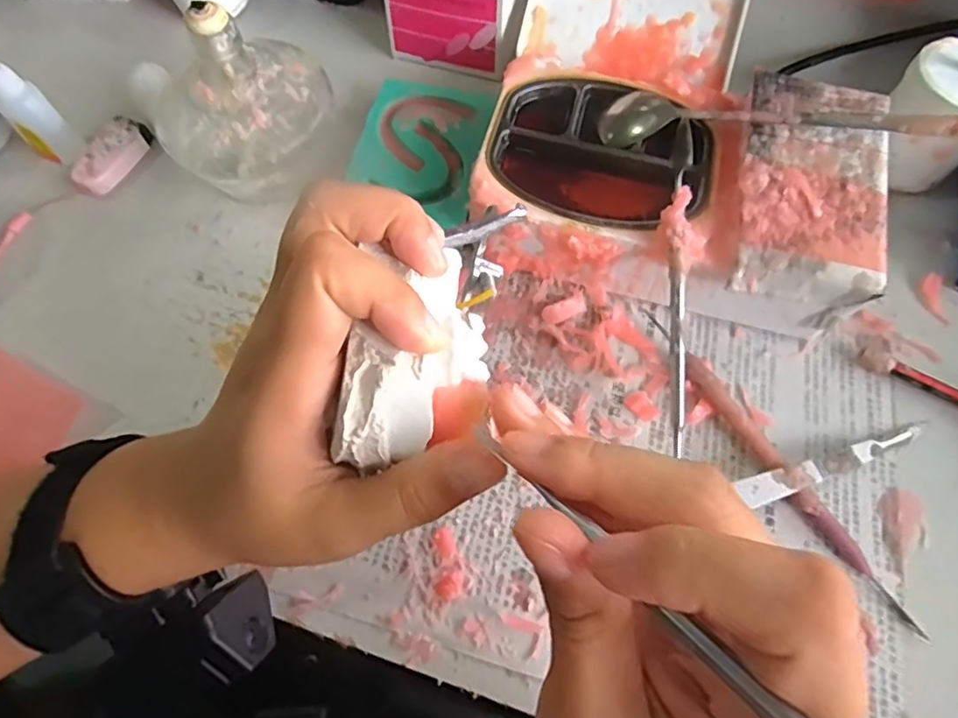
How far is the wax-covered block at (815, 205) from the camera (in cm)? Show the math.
Opposite edges: (829, 84), (800, 339)
Physical size parallel to the image plane: about 13.2 cm
Size in pixels = sqrt((829 - 800)^2 + (339 - 84)^2) = 257 px
Focal length: about 610 px
Depth = focal length * physical size / size in pixels = 610 * 13.2 / 257 = 31.3 cm
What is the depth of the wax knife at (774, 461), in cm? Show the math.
Opposite edges: (642, 309), (916, 633)
Physical size parallel to the image plane: about 19.7 cm
Size in pixels = sqrt((916 - 642)^2 + (633 - 309)^2) = 424 px
Depth = focal length * physical size / size in pixels = 610 * 19.7 / 424 = 28.3 cm
